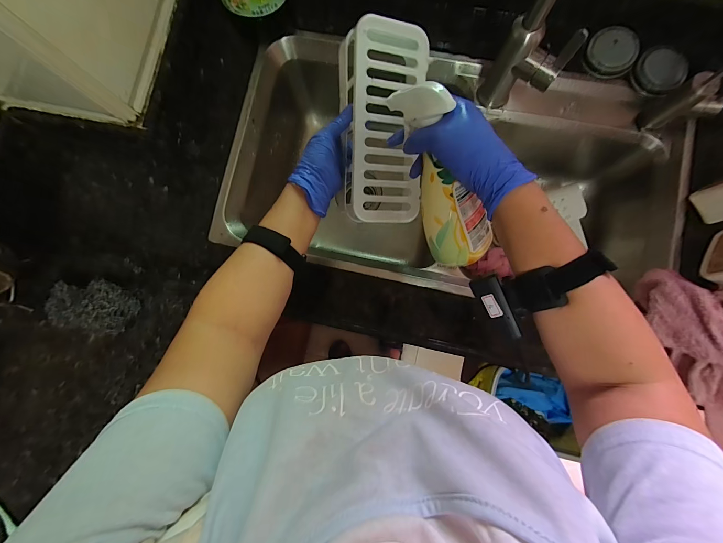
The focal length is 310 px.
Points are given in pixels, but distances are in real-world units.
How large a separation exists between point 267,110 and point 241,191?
0.164 metres

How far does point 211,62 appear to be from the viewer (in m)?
0.548

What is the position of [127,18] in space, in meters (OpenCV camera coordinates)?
(-0.321, -0.347, 0.419)

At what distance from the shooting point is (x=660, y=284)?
18.03 inches

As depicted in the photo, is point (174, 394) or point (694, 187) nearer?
point (174, 394)

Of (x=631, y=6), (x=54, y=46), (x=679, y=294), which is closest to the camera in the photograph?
(x=54, y=46)

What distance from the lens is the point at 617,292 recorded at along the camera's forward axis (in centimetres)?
25.1

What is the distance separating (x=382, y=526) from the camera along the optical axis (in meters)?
0.136

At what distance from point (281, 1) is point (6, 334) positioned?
0.721 meters

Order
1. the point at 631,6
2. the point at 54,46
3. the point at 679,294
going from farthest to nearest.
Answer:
the point at 631,6
the point at 679,294
the point at 54,46

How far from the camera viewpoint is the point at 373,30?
14.40 inches

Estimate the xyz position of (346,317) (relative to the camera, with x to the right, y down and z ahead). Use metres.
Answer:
(-0.024, 0.074, 0.493)

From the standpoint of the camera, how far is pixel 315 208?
382mm

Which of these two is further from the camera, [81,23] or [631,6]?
[631,6]

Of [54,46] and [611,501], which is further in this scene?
[54,46]

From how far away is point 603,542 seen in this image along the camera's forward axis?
15.6cm

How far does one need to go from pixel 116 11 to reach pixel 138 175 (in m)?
0.228

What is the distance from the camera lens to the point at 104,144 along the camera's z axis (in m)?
0.513

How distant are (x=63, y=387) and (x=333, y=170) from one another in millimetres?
576

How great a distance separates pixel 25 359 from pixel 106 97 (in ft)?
1.458

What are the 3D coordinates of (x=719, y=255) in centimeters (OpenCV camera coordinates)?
(54.4, -2.4, 46.5)

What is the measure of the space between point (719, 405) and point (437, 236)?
0.466 metres

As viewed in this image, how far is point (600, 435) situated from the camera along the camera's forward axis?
0.721 ft
